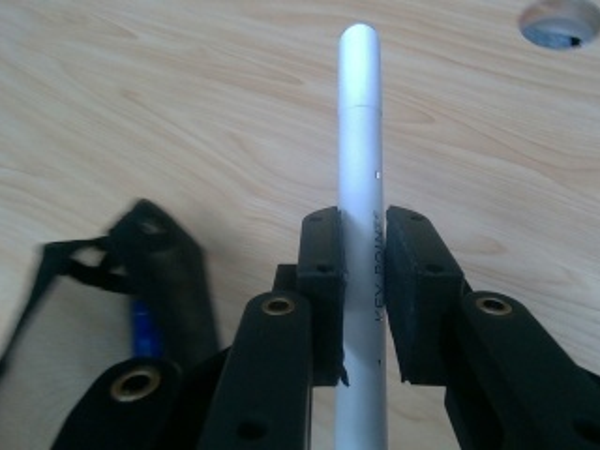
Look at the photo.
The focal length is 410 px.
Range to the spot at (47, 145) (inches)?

13.1in.

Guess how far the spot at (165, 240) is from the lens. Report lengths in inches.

7.5in.

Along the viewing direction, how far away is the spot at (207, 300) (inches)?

7.5in.

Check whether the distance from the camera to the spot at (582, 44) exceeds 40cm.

Nope.

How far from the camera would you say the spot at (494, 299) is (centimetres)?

7.0cm.

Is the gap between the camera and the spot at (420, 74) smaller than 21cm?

Nope.

